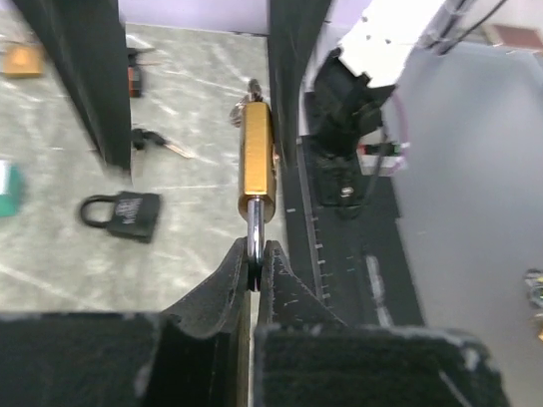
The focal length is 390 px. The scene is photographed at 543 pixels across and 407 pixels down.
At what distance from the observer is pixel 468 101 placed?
67.1 cm

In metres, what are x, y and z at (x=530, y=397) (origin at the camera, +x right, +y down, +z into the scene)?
(0.285, 0.214, 0.422)

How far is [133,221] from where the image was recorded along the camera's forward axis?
425 millimetres

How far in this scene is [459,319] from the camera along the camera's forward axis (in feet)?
1.493

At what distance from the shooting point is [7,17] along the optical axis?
586 millimetres

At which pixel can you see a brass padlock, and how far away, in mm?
[257, 151], 121 mm

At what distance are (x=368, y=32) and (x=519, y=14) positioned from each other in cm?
64.0

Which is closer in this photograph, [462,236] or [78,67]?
[78,67]

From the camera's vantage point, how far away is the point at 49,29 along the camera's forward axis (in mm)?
113

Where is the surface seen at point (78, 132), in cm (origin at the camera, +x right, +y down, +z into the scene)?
(-24.8, -9.2, 50.2)

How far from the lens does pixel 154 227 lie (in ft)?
1.440

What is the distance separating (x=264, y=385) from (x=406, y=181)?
55.6cm

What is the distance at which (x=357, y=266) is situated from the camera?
1.536 ft

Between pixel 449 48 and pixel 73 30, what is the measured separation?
769mm

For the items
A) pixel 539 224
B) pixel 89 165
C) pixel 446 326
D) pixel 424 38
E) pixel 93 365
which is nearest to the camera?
pixel 93 365

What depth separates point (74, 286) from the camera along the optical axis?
1.326 feet

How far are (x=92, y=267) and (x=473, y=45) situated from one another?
789mm

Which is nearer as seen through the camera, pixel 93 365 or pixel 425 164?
pixel 93 365
